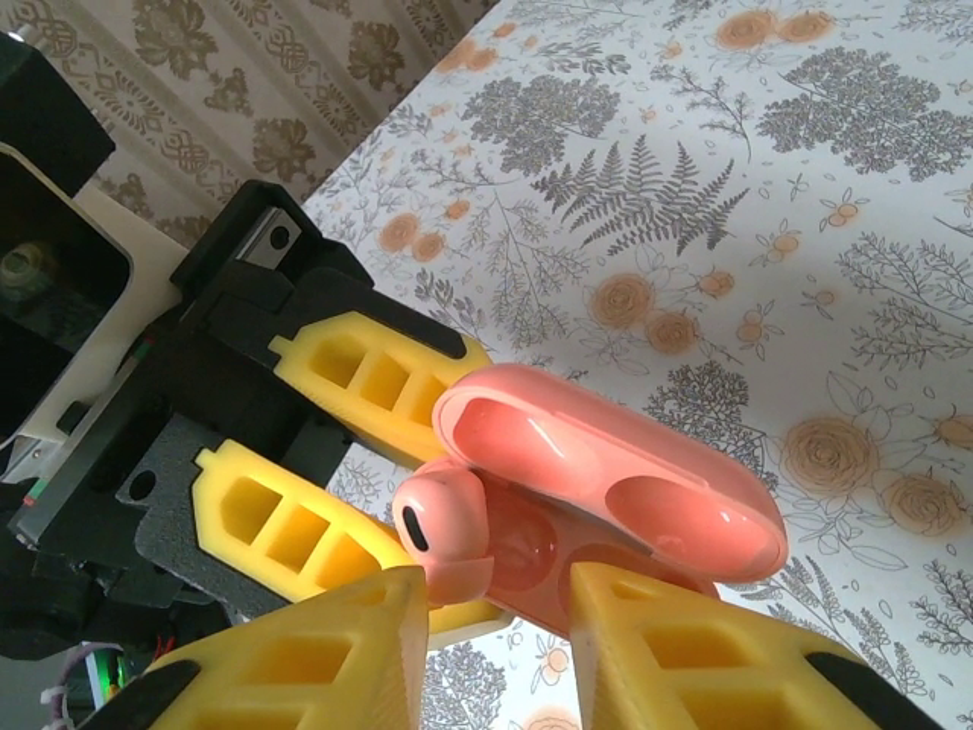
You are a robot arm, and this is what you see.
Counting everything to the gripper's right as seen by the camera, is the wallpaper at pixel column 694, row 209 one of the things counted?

yes

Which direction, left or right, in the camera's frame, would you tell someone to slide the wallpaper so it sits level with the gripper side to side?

left

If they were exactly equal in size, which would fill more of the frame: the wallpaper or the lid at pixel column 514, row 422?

the lid

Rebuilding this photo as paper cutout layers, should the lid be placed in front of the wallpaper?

yes

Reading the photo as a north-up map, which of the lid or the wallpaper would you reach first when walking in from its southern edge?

the lid

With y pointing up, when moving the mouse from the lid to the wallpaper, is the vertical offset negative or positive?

positive

